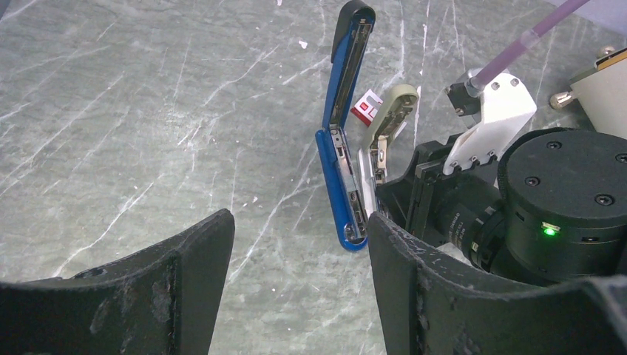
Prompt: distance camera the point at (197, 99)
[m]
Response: 0.376 m or so.

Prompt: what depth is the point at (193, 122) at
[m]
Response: Estimated at 0.368 m.

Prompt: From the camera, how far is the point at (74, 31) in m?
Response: About 0.357 m from the camera.

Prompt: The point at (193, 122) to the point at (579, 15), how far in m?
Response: Around 0.736 m.

